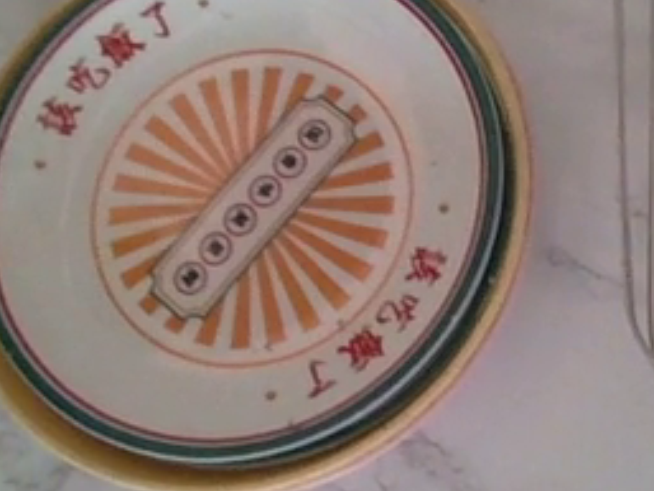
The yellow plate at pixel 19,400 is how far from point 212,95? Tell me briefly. A string stretched from point 212,95 to the yellow plate at pixel 19,400 would measure 4.9 inches.
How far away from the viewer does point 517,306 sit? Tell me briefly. Looking through the camera, point 517,306 is about 13.0 inches away.
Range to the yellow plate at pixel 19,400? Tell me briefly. Looking through the camera, the yellow plate at pixel 19,400 is about 13.0 inches away.
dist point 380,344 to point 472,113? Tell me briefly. A straight line from point 380,344 to point 472,113 would be 3.2 inches long.
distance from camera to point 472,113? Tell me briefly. The distance from the camera to point 472,113 is 13.0 inches.
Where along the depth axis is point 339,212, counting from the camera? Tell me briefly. The range from the camera to point 339,212 is 13.5 inches.
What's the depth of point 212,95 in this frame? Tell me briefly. The range from the camera to point 212,95 is 14.7 inches.
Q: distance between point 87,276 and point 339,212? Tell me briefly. Point 339,212 lies at a distance from point 87,276 of about 3.6 inches.
